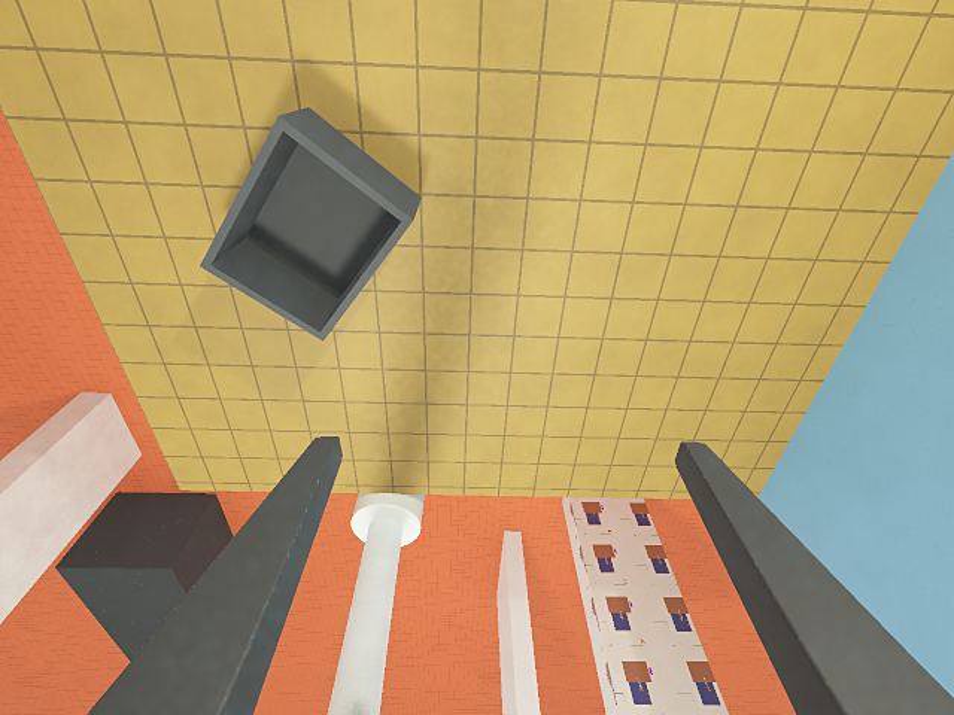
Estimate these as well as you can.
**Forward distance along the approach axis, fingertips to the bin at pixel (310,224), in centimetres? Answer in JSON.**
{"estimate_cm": 29.3}

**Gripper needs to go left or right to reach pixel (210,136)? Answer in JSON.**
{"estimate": "left"}

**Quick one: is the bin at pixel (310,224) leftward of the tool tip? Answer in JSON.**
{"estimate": true}

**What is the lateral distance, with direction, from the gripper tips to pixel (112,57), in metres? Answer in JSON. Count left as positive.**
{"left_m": 0.272}

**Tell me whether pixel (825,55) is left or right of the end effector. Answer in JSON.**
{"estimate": "right"}

